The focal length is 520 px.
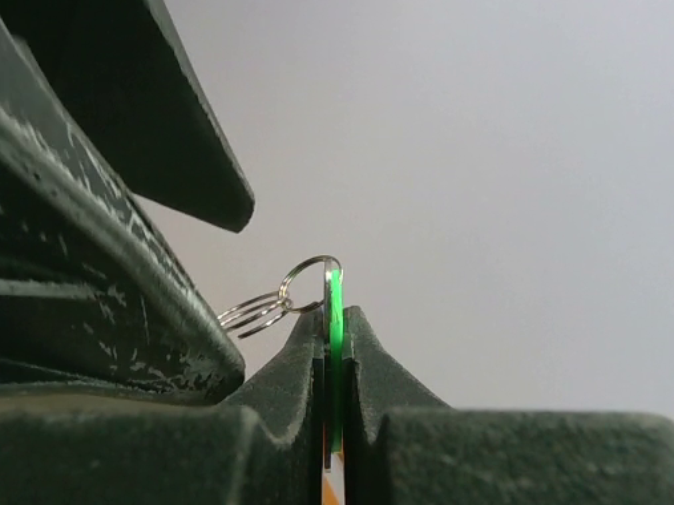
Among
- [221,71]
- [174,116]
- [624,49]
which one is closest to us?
[174,116]

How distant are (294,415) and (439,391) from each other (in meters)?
0.592

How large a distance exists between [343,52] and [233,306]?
0.354 m

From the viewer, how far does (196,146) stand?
0.459 ft

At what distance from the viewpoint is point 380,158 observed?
0.640 m

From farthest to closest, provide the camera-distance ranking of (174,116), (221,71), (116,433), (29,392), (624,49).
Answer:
(221,71)
(624,49)
(174,116)
(29,392)
(116,433)

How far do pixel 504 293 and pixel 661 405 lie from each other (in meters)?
0.209

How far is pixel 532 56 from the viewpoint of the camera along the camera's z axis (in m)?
0.591

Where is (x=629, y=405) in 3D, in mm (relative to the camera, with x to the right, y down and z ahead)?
(329, 173, 579)

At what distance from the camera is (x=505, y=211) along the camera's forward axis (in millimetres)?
605

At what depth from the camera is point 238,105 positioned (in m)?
0.682

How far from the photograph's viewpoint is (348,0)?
2.111ft

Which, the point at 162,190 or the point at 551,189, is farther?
the point at 551,189

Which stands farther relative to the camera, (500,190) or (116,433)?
(500,190)

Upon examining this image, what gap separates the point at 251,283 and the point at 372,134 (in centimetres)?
24.6

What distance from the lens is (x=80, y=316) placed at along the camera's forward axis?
8.2cm

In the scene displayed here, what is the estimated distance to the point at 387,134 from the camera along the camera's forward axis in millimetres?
637

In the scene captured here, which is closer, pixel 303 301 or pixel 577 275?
pixel 577 275

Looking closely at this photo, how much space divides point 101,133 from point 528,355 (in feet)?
1.869

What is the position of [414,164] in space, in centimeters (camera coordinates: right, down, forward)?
(9.3, -10.6, 63.0)

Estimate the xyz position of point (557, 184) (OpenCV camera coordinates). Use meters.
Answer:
(0.250, -0.077, 0.590)

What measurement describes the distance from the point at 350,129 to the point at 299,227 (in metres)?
0.138

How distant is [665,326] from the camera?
568mm
